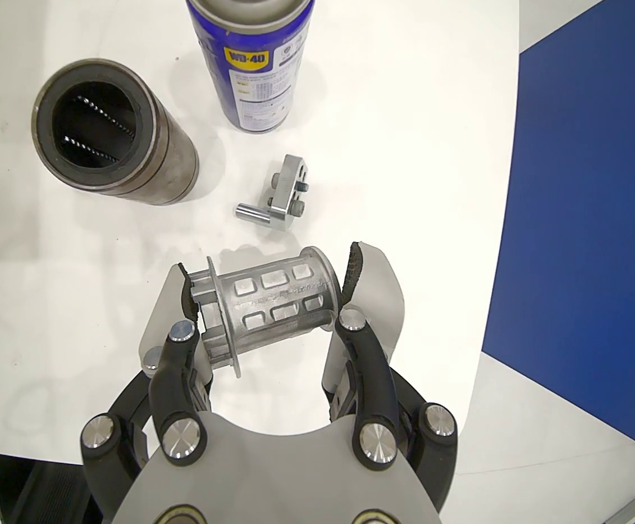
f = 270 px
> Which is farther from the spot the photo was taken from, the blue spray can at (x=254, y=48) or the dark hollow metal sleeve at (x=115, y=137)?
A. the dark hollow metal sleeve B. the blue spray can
A. the dark hollow metal sleeve
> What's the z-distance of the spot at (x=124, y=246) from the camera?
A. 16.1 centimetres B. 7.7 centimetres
A. 16.1 centimetres
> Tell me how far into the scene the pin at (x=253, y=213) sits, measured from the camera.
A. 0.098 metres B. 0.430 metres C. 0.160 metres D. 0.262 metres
C. 0.160 metres
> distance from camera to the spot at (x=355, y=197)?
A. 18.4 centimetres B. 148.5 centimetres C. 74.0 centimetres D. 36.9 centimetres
A. 18.4 centimetres
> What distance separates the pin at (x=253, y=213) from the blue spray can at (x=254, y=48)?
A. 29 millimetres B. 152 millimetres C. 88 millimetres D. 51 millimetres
C. 88 millimetres
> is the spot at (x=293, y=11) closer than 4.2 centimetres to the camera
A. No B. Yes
A. No
